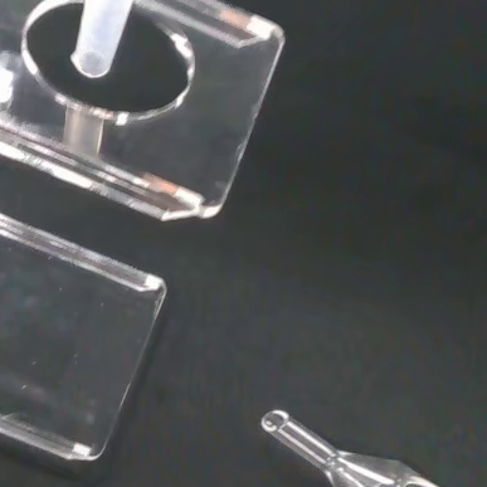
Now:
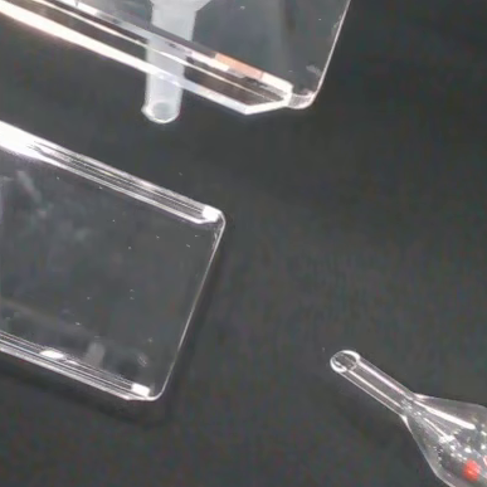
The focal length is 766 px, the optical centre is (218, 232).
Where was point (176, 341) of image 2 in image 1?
[117, 402]
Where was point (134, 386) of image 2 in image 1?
[75, 447]
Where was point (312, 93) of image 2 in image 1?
[218, 205]
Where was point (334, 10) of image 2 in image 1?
[240, 133]
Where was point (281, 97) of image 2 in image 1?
[191, 208]
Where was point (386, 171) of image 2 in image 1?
[317, 240]
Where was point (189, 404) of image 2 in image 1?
[128, 463]
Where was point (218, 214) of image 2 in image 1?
[159, 283]
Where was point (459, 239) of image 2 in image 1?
[383, 304]
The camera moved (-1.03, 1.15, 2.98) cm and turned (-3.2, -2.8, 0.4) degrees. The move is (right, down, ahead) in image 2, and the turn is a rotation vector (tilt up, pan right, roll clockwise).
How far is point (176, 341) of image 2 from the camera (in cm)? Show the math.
Match in image 1: (117, 402)
Lens distortion: small
With the camera's turn undone = (117, 402) rotated by (3.2, 2.8, -0.4) degrees = (157, 357)
Parallax in x = 157 - 176 = -19 px
Pixels from centre = 157 - 218 = -61 px
Depth = (focal length * move right - pixels from centre * move ahead) / parallax = (766 * (-1.03) - (-61) * 2.98) / (-19) = (-788.98 - (-181.78)) / (-19) = -607.2 / (-19) = 32.0 cm
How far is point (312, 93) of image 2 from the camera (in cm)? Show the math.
Match in image 1: (218, 205)
Lens distortion: small
With the camera's turn undone = (218, 205) rotated by (3.2, 2.8, -0.4) degrees = (255, 162)
Parallax in y = 162 - 93 = 69 px
Pixels from centre = 162 - 232 = -70 px
Depth = (focal length * move down - pixels from centre * move ahead) / parallax = (766 * 1.15 - (-70) * 2.98) / 69 = (880.9 - (-208.6)) / 69 = 1089.5 / 69 = 15.8 cm
